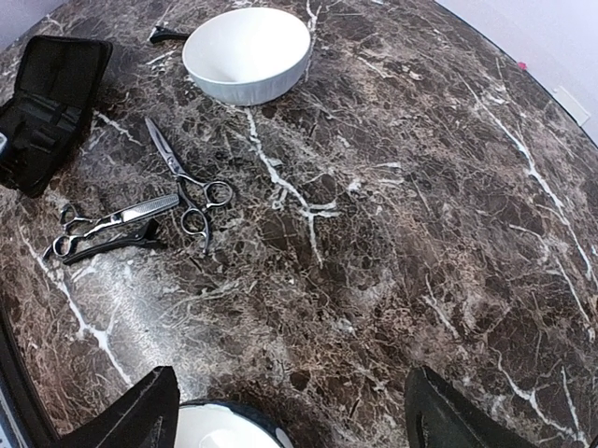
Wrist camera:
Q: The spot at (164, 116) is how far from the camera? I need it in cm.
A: roughly 31.5 cm
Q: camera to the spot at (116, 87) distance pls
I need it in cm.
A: roughly 33.7 cm
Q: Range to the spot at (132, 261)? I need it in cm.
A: roughly 26.4 cm
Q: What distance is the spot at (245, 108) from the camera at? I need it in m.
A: roughly 0.311 m
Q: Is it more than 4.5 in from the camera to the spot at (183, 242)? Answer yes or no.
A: yes
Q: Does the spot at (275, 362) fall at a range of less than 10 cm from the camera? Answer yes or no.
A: no
